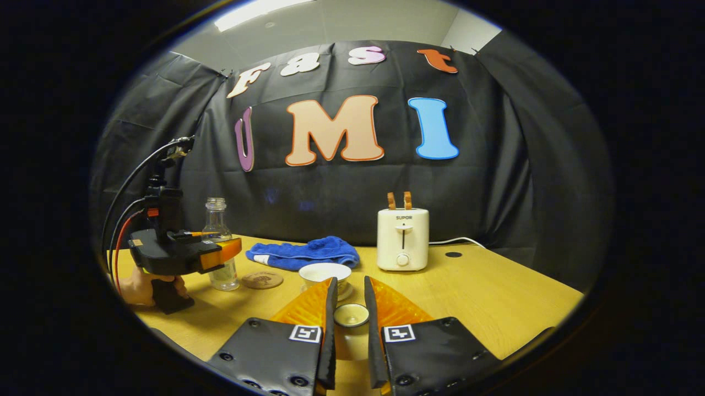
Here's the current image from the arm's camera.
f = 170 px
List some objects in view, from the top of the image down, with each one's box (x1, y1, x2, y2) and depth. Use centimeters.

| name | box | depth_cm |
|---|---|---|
| black curtain | [180, 41, 536, 265] | 53.5 |
| orange letter | [285, 95, 384, 166] | 60.5 |
| blue letter | [408, 98, 459, 160] | 56.9 |
| purple letter | [235, 107, 254, 172] | 66.5 |
| clear glass bottle | [203, 197, 240, 291] | 25.0 |
| white toaster | [377, 208, 429, 271] | 38.9 |
| blue towel | [246, 236, 360, 271] | 44.5 |
| small cup | [299, 263, 351, 298] | 27.7 |
| round wooden coaster | [242, 271, 283, 289] | 32.7 |

